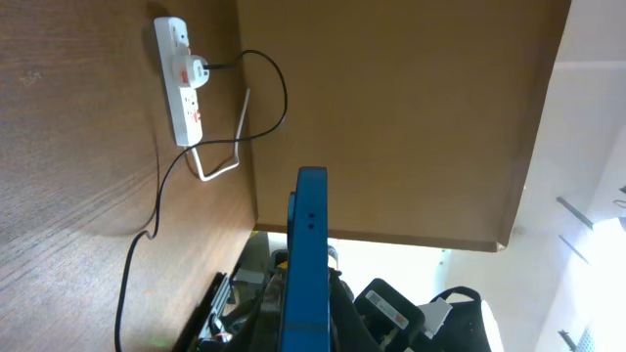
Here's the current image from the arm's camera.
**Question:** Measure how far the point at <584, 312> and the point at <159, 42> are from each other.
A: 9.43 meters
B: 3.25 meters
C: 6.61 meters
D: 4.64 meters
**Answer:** B: 3.25 meters

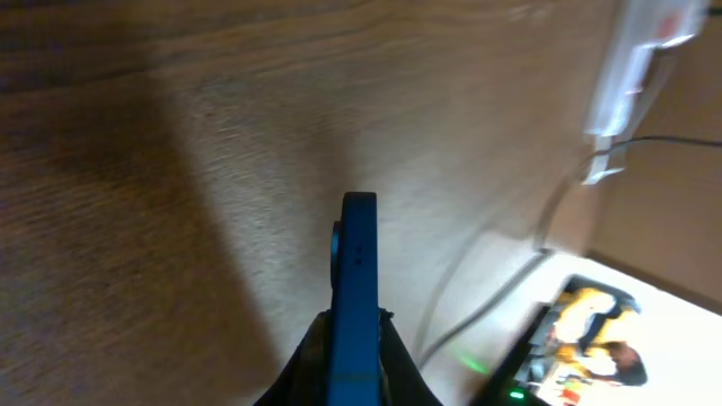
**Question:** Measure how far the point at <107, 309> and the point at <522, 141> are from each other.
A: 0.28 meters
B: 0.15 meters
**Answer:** A: 0.28 meters

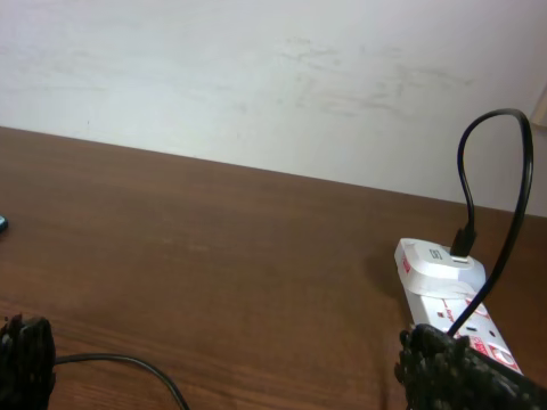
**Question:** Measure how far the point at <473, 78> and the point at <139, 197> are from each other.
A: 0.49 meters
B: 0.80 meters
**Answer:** A: 0.49 meters

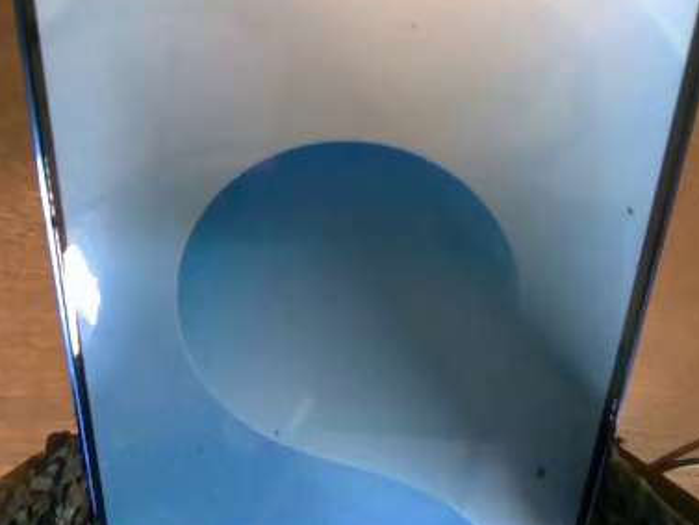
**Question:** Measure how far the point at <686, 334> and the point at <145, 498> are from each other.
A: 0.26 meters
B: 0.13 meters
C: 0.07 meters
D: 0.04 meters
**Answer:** A: 0.26 meters

